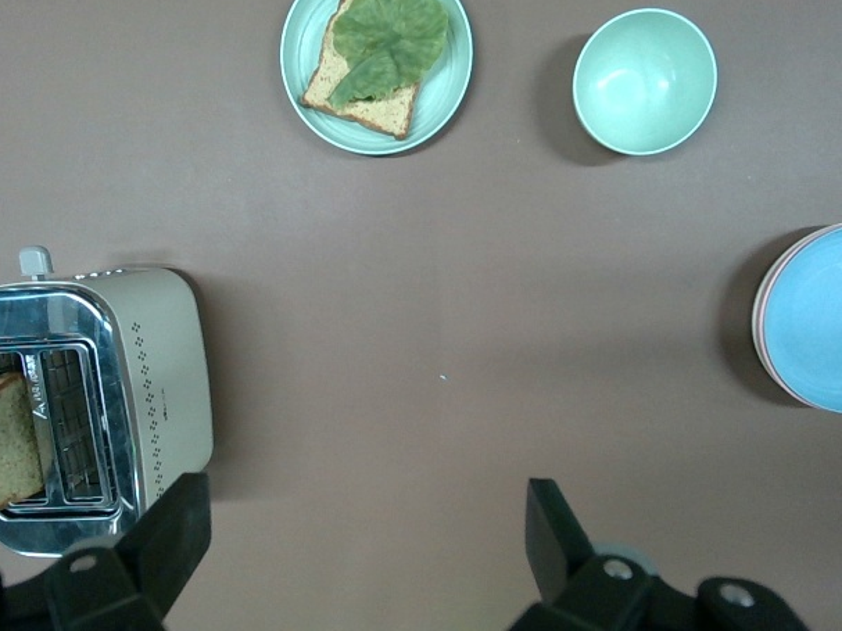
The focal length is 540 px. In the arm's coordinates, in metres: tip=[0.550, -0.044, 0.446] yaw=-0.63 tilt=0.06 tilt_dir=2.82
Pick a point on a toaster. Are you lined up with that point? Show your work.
Toaster: pixel (107, 343)
Going straight down, the gripper lands at: (417, 316)
Offset right in the picture: about -0.253 m
Offset up in the picture: about 0.005 m (measured parallel to the ground, though from here the point appears below the landing spot)
Picture right, in the arm's axes = (cos(yaw), sin(yaw)) = (cos(-0.63), sin(-0.63)) = (0.808, -0.589)
Picture up, in the arm's axes = (-sin(yaw), cos(yaw)) = (0.589, 0.808)
Move = offset right * picture right + offset up * picture up = -0.253 * (0.808, -0.589) + 0.005 * (0.589, 0.808) = (-0.201, 0.153) m
Goal = tip + move = (0.550, -0.044) + (-0.201, 0.153) = (0.349, 0.109) m
Distance to move = sqrt((-0.201)^2 + 0.153^2) = 0.253 m
Lined up (within 0.02 m)? 0.253 >= 0.02, so no
